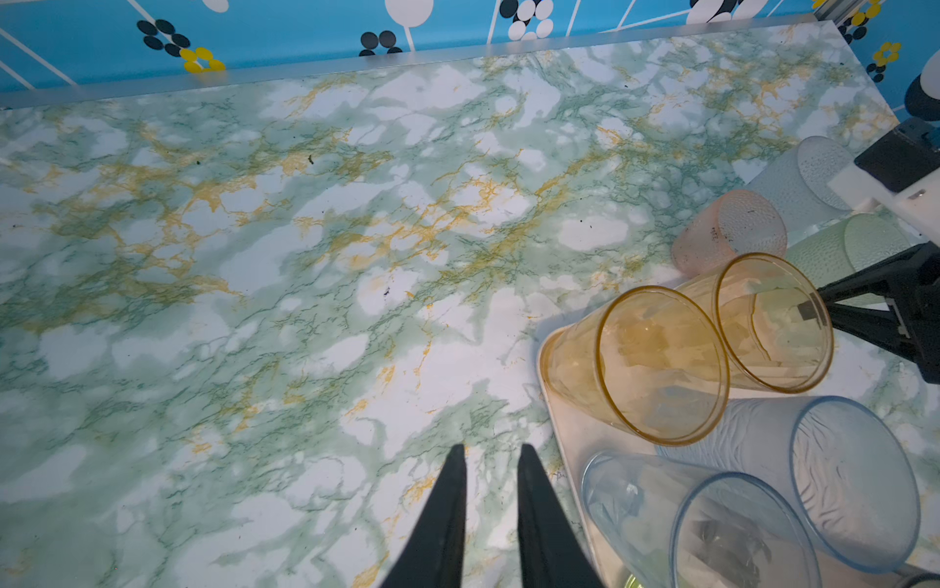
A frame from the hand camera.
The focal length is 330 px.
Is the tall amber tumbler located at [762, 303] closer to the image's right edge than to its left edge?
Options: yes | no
yes
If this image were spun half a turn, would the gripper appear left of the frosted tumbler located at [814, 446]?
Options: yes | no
no
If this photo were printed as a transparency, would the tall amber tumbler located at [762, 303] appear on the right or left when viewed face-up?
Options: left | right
right
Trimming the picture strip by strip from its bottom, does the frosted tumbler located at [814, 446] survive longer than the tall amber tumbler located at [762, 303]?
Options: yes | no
no
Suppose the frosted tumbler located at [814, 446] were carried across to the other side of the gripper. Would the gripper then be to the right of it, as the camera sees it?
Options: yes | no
yes
